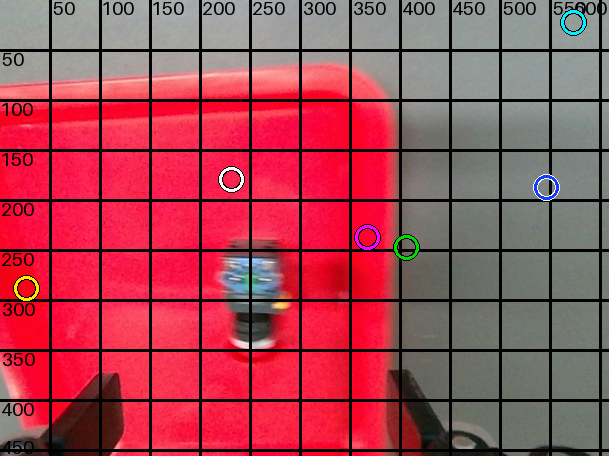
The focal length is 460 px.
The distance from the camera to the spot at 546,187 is 11.2 in.
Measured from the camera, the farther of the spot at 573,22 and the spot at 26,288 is the spot at 26,288.
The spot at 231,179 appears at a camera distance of 11.1 in.
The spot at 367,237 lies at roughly 11.0 in from the camera.
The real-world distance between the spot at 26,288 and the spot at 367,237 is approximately 9.3 in.
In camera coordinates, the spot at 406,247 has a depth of 11.9 in.
